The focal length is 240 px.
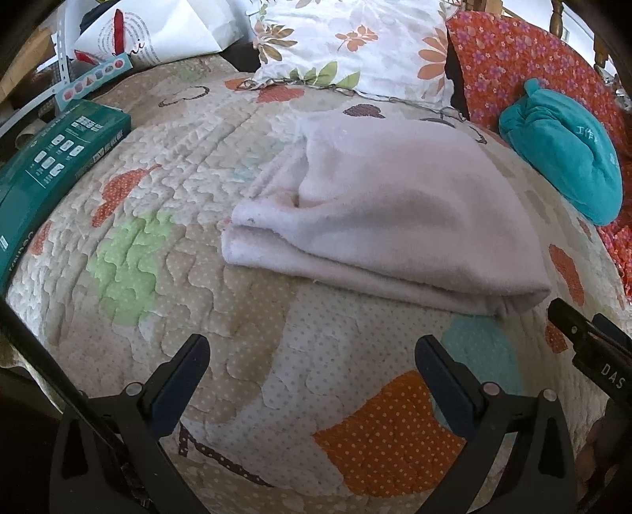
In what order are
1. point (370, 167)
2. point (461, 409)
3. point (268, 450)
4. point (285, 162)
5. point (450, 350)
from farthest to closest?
point (285, 162)
point (370, 167)
point (450, 350)
point (268, 450)
point (461, 409)

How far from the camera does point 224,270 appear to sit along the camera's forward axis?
0.493 feet

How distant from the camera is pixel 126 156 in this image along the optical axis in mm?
230

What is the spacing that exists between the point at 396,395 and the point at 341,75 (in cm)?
49.3

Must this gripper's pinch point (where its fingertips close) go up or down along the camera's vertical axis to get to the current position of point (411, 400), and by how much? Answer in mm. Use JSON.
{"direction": "down", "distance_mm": 42}

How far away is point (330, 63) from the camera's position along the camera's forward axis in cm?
34.3

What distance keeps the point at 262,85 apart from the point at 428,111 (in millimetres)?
322

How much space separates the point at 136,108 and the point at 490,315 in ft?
2.128

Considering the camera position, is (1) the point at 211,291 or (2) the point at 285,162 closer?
(1) the point at 211,291

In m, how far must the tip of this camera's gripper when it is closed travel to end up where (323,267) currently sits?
0.036

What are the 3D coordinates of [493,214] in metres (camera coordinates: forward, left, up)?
(0.127, -0.121, 0.034)

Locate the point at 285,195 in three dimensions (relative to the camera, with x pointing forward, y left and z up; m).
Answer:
(0.143, 0.016, 0.043)

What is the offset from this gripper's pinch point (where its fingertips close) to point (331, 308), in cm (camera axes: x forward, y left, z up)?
(1.1, -1.1, 0.9)

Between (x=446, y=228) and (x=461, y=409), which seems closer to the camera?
(x=461, y=409)

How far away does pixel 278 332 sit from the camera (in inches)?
5.21

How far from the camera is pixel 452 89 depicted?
0.372 meters

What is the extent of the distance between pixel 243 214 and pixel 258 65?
59.8cm

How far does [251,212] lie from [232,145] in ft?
0.587

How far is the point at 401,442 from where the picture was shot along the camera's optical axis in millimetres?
101

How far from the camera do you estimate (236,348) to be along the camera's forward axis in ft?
0.412

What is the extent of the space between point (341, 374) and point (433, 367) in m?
0.054

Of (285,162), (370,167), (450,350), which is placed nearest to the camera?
(450,350)

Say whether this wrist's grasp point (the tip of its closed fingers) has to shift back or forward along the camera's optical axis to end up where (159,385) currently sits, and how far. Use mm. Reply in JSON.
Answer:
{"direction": "back", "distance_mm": 67}

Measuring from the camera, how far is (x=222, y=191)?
0.663 ft

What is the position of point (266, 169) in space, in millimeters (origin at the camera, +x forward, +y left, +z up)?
(188, 38, 79)

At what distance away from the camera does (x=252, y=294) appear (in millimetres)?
143

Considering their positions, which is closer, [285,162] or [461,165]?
[461,165]
